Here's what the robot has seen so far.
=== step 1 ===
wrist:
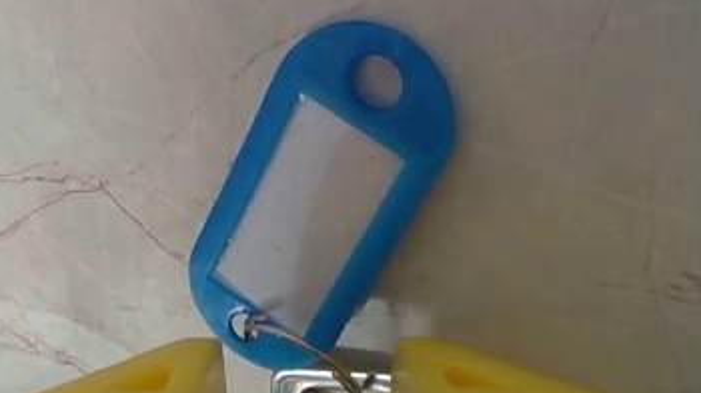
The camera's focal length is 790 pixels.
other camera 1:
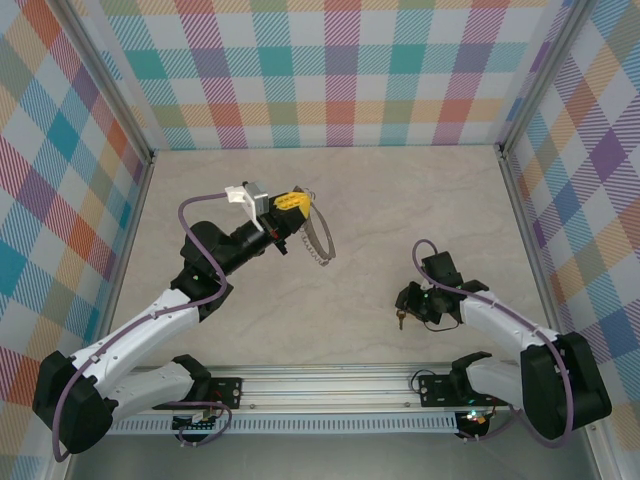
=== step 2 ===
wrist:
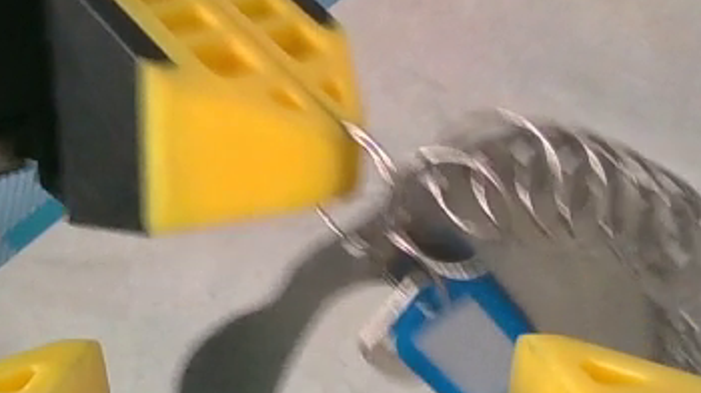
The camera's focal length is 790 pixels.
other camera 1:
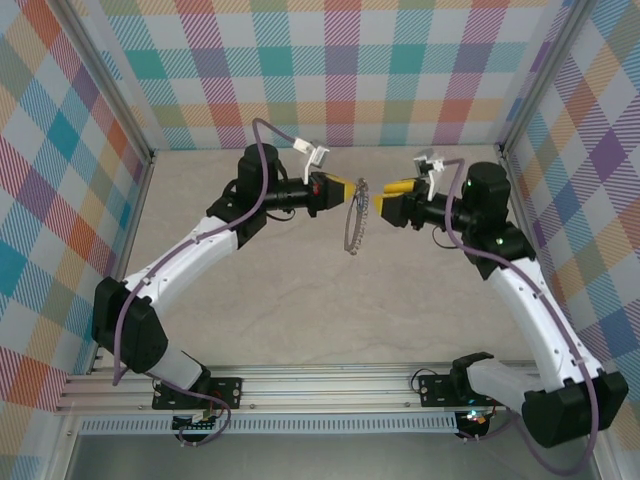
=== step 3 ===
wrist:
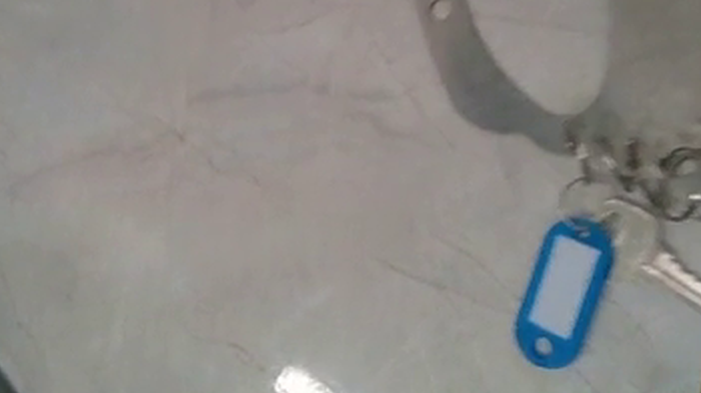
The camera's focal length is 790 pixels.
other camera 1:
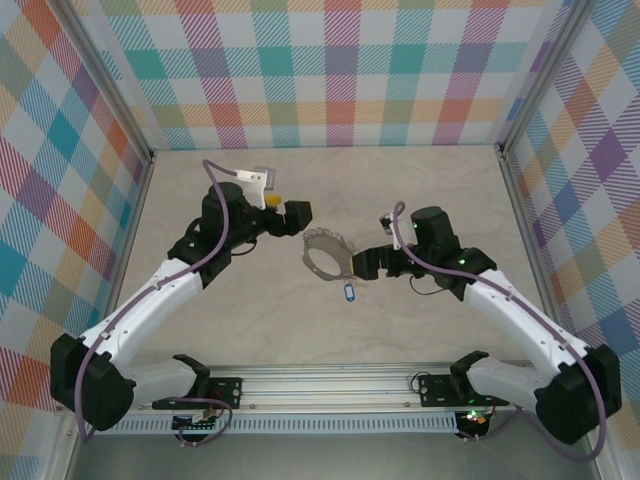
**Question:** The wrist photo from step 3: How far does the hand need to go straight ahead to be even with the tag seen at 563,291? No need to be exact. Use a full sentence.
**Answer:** The along-axis distance from the fingertips to the tag seen at 563,291 works out to 5 inches.

